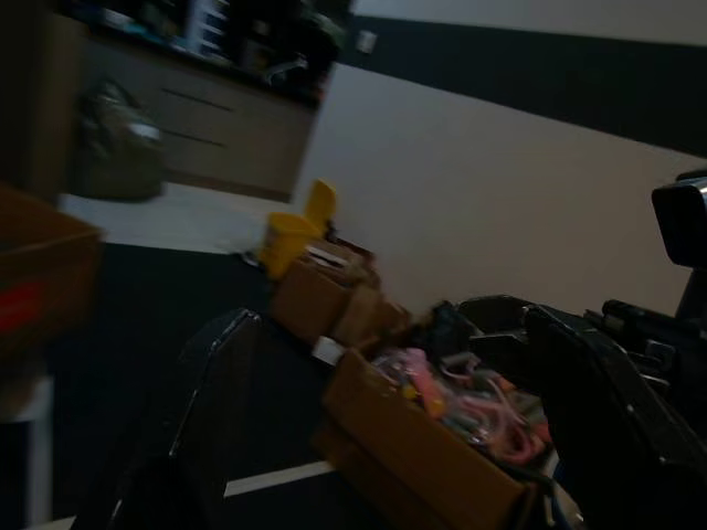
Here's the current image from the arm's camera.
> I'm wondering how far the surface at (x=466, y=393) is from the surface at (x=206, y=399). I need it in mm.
1050mm
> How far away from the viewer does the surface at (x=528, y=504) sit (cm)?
87.9cm
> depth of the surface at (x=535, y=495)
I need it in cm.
89.8cm
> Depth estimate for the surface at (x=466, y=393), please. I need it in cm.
104.6cm
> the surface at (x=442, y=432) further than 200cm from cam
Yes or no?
no
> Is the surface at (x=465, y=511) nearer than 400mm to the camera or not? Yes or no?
no
